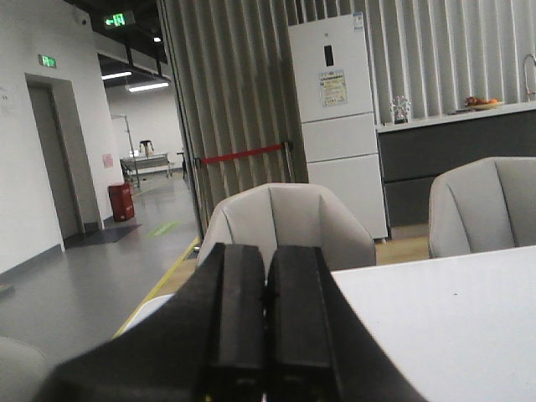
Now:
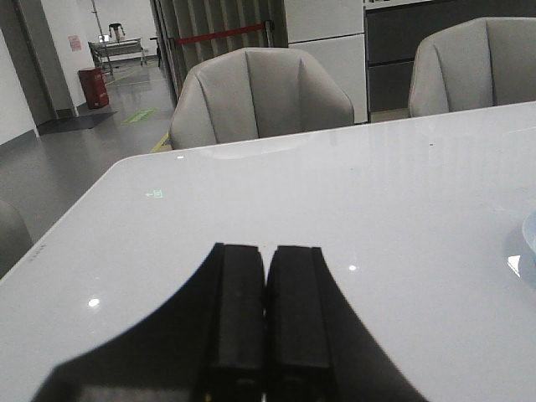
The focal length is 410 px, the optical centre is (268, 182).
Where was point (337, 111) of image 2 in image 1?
[358, 245]
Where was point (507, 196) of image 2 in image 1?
out of view
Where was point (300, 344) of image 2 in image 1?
on the gripper
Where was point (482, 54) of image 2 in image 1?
[495, 192]
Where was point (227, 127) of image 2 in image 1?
hidden
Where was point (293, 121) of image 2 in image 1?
hidden
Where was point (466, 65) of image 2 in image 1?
[481, 202]
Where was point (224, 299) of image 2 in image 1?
on the gripper
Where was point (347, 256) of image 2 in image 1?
out of view
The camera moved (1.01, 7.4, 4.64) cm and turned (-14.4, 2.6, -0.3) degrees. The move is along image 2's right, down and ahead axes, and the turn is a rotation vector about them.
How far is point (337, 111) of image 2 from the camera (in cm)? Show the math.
Same point in image 1: (358, 245)
Lens distortion: small
With the camera's turn undone = (358, 245) rotated by (14.4, -2.6, 0.3) degrees = (338, 142)
Disparity in y = 142 - 111 = 31 px
Pixels from centre = 142 - 182 = -40 px
Depth = (focal length * move down - pixels from centre * move ahead) / disparity = (410 * 7.4 - (-40) * 4.64) / 31 = (3034 - (-185.6)) / 31 = 3219.6 / 31 = 103.9 cm
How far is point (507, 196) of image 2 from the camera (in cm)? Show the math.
Same point in image 1: out of view, so can't triangulate
Depth by eye ≈ 51.3 cm
